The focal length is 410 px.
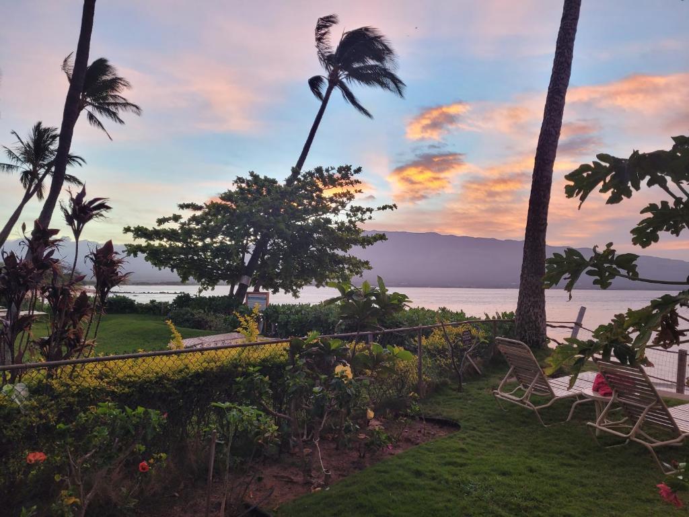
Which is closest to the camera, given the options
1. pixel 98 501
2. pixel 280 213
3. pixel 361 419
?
pixel 98 501

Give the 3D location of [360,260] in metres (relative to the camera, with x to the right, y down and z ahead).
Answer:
(0.90, 0.13, 22.59)

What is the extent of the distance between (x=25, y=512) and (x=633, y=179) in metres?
4.03

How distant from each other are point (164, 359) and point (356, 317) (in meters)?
2.37

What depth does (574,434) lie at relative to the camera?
5395mm

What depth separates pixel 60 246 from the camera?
552 cm

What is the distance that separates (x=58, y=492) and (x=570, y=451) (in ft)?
17.0

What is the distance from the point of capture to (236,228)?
64.7 ft

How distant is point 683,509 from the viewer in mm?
3520

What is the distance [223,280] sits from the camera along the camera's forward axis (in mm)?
21672

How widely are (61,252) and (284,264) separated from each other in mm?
15575

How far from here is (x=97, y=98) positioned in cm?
2253

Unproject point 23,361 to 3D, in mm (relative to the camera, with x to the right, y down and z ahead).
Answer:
(-4500, 1447, 5789)

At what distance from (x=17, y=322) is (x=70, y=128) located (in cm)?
920

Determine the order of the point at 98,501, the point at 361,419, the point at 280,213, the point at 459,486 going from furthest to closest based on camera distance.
the point at 280,213
the point at 361,419
the point at 459,486
the point at 98,501

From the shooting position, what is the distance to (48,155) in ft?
94.4

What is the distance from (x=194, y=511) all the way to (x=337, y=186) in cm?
2000

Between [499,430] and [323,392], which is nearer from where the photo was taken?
[323,392]

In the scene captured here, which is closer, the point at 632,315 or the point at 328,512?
the point at 632,315

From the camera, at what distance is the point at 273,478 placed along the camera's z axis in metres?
4.07

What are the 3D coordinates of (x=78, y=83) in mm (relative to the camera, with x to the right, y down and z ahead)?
(-7394, -4870, 11484)

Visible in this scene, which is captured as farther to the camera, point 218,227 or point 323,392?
point 218,227

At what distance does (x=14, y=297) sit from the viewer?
16.1 ft
